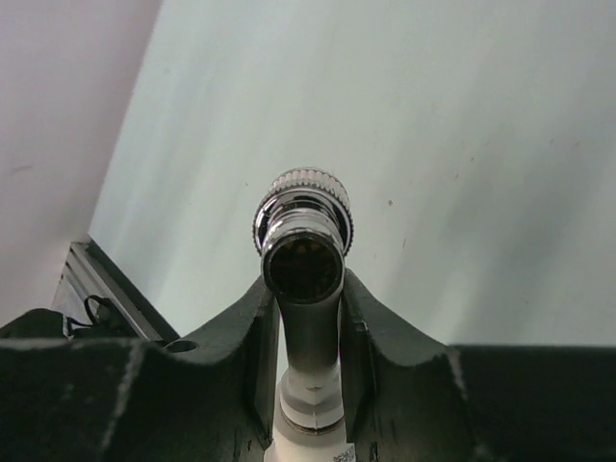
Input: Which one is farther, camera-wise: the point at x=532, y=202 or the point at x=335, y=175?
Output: point at x=335, y=175
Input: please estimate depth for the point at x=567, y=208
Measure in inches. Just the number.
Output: 9.4
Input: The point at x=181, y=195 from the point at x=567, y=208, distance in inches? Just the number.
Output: 17.8
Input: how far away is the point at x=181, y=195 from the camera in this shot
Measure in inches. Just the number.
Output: 20.7
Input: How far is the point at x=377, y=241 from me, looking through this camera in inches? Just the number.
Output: 12.6
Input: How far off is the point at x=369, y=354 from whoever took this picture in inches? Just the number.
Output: 2.9
